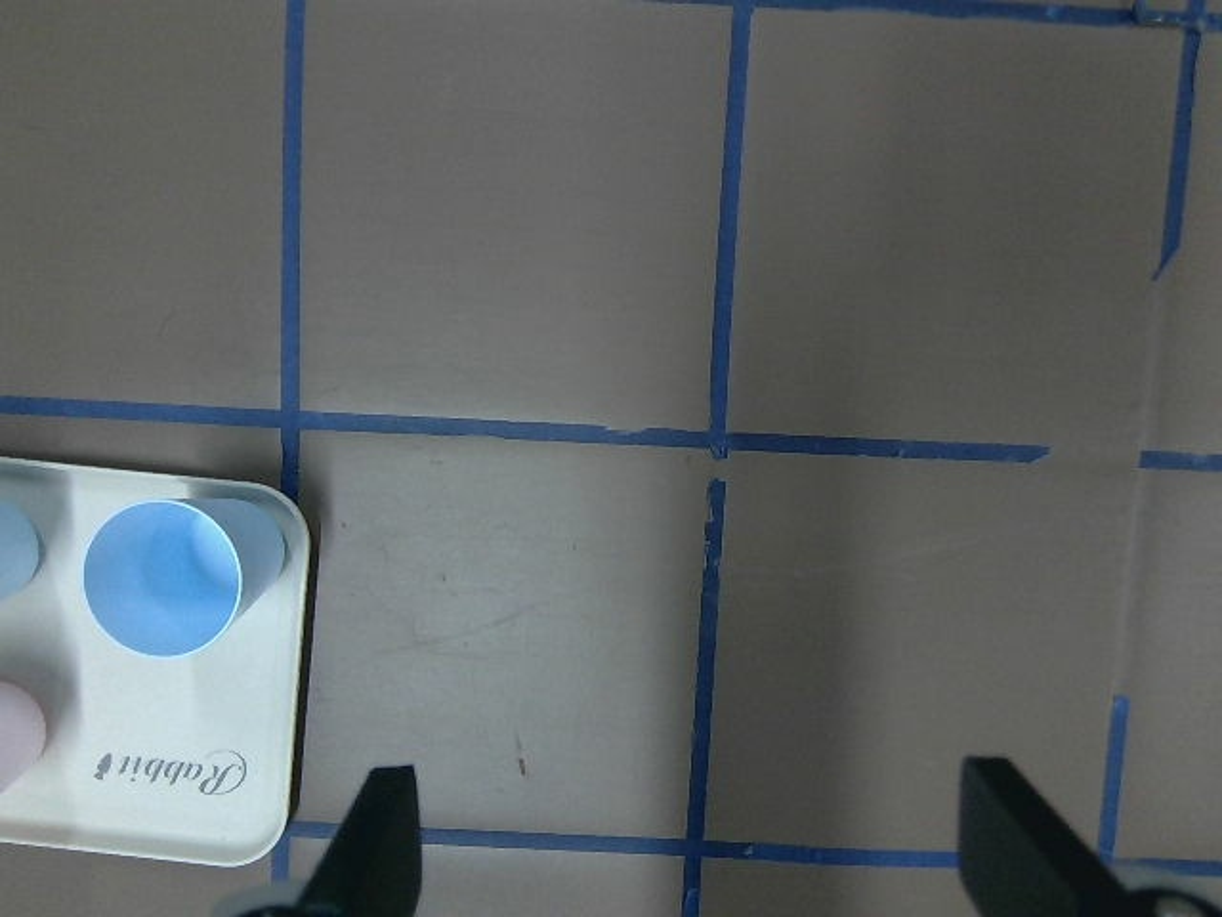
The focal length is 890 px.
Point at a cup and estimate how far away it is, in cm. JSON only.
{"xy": [176, 568], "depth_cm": 48.0}
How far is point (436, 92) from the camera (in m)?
0.480
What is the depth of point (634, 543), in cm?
50.3
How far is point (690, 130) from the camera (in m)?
0.482
